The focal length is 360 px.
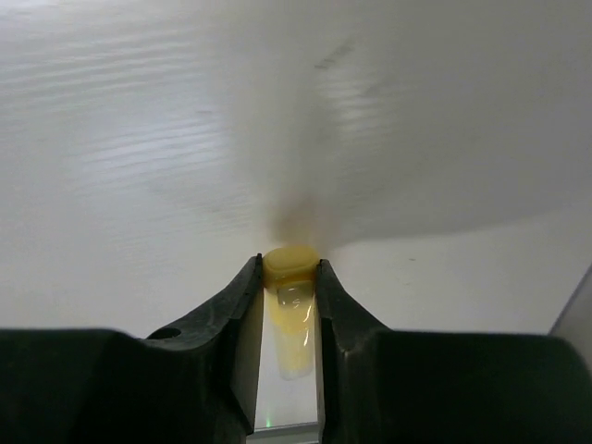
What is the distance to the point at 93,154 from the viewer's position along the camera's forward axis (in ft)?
0.40

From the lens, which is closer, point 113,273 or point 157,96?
point 157,96

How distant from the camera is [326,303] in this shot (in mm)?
96

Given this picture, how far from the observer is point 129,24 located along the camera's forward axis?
9.5cm

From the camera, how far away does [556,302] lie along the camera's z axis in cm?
21.2

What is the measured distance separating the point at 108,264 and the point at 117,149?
65 mm

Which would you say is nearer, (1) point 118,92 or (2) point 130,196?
(1) point 118,92

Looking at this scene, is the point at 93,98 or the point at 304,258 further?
the point at 304,258

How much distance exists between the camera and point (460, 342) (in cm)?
3.3

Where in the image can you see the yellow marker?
(294, 319)

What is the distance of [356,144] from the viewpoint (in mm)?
126

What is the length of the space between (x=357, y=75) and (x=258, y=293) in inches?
2.79

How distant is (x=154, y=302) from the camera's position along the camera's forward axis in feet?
0.61

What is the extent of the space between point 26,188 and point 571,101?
192 mm

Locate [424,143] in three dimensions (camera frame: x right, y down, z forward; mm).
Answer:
(42, -27, 128)

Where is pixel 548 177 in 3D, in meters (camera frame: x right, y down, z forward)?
(0.096, -0.017, 0.142)

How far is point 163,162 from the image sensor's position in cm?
12.6

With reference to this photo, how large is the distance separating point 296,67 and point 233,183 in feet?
0.16
